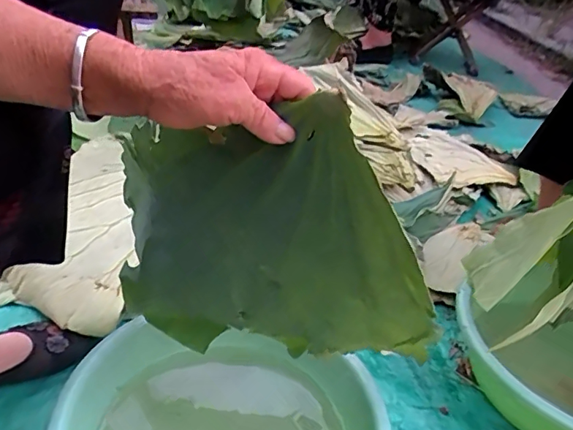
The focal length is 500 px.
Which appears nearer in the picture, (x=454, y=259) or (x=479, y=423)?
(x=479, y=423)

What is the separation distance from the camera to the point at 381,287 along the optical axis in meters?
0.415

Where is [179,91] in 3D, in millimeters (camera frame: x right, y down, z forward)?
(-71, -83, 332)

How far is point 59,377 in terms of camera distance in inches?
25.22

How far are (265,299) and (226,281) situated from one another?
0.041 meters

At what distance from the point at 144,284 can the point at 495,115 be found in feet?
5.615

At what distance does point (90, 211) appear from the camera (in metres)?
0.870

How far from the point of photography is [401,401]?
662mm

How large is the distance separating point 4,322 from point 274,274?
19.67 inches

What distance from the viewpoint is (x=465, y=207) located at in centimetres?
109.3

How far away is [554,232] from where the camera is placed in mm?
432

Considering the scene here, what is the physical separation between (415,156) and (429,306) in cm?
84.8

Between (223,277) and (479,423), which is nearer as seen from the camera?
(223,277)

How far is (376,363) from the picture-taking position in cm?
72.9

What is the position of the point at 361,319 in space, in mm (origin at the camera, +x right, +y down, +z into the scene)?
(68, 96, 454)

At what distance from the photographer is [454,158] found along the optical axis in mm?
1245

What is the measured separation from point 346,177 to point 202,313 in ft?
0.851

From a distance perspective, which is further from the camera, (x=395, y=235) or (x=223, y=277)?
(x=223, y=277)

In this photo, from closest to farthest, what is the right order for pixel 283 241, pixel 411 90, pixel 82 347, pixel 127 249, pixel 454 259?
pixel 283 241, pixel 82 347, pixel 127 249, pixel 454 259, pixel 411 90

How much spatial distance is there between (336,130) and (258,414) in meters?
0.442

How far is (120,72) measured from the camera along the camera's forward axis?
33.7 cm

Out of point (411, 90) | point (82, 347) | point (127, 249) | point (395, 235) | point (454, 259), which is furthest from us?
point (411, 90)

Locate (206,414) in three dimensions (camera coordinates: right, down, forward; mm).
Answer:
(-109, 271, 678)
